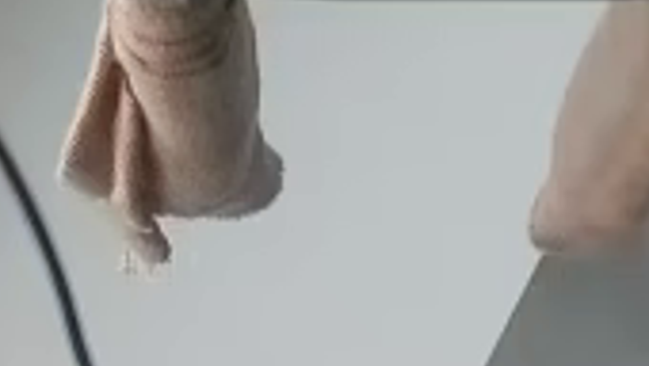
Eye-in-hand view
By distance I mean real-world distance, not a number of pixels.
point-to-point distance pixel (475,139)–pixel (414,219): 106 mm.
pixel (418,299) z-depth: 1088 mm.
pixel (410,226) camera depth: 1132 mm.
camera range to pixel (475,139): 1162 mm.
